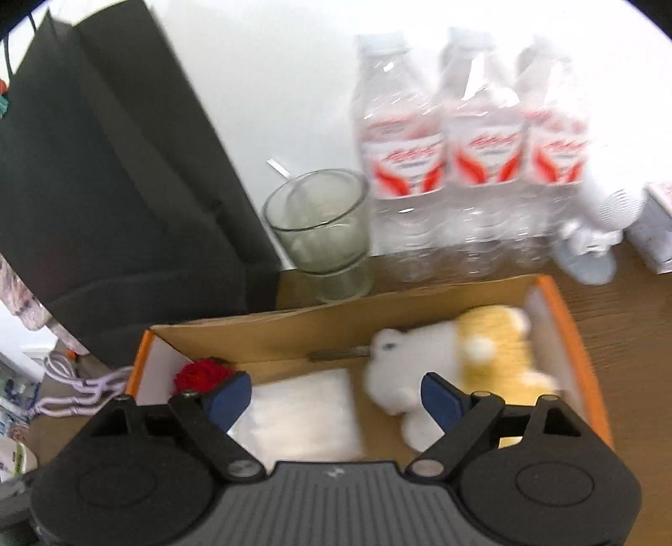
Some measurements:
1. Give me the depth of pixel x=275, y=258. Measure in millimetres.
Approx. 326 mm.
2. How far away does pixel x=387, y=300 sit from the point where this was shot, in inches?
Approx. 8.1 in.
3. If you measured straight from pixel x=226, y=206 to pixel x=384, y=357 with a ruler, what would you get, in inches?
Approx. 6.9 in.
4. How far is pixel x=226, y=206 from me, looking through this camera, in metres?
Approx. 0.242 m.
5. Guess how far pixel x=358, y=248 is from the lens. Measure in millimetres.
Approx. 254 mm.
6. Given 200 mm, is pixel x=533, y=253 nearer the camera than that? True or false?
False.
